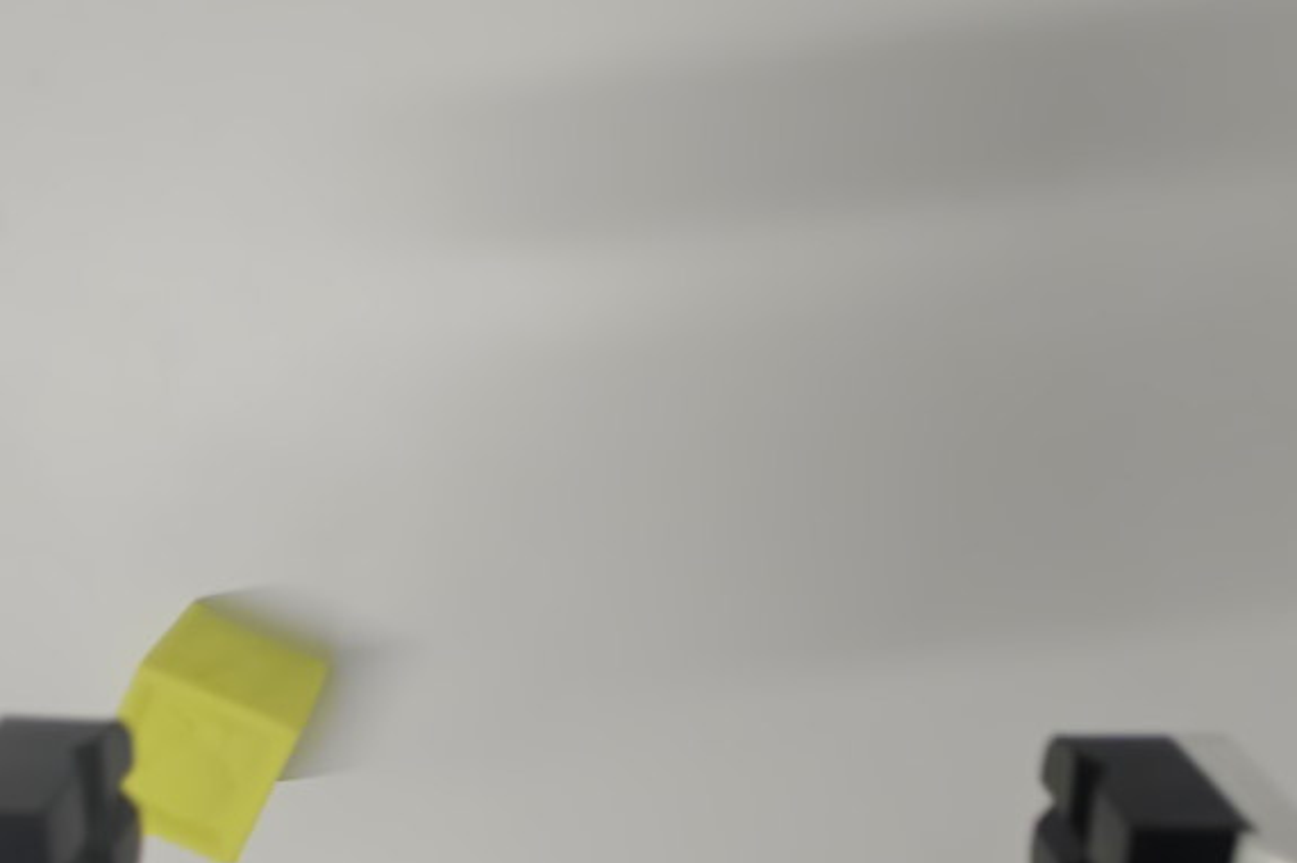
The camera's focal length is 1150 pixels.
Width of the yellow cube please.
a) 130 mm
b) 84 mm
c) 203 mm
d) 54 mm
d
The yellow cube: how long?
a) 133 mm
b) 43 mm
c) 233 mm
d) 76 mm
d
